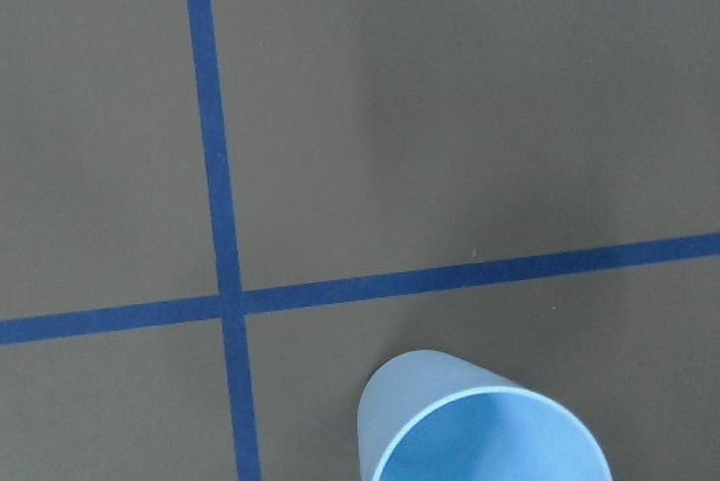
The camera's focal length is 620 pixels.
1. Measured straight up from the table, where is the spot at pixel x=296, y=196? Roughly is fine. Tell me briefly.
Its height is 0 cm.
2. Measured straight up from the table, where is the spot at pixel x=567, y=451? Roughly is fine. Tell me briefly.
It's 6 cm up.
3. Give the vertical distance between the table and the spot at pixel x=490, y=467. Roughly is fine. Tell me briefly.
It's 2 cm up.
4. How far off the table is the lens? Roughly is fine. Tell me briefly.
It's 27 cm up.
